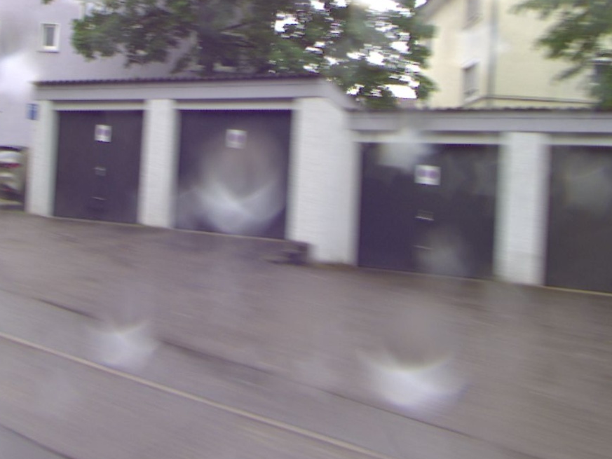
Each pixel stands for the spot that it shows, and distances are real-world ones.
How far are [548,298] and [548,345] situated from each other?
11.1 ft

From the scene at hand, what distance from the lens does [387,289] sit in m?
9.67

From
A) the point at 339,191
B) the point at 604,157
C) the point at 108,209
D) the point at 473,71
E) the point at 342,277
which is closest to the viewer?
the point at 342,277

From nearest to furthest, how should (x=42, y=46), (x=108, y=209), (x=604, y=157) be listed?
(x=604, y=157) → (x=108, y=209) → (x=42, y=46)

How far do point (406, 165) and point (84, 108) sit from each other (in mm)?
6265

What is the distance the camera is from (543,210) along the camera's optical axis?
11.3 meters

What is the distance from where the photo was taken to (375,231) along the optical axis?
1251cm

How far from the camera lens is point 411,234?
40.0 ft

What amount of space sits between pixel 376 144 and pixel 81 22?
12.8 metres

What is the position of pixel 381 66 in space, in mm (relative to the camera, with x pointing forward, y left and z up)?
(20504, -2157, 4601)

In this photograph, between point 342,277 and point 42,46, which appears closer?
point 342,277

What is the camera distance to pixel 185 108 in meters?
12.2

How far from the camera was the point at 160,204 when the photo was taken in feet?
40.6

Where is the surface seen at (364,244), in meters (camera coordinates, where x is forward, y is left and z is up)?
(12.50, -0.99, -0.23)

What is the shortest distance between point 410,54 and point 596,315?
1047 cm

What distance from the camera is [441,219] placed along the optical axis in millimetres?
12069

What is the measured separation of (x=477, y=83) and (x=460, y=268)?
47.9 ft

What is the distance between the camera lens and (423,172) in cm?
1209

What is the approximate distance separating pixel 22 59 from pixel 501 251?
1884cm

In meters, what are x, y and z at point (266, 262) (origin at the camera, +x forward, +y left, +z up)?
(9.86, 0.58, -0.44)

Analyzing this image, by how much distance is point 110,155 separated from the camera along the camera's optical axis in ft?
42.8

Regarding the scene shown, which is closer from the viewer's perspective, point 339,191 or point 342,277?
point 342,277

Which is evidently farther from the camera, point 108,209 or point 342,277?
point 108,209
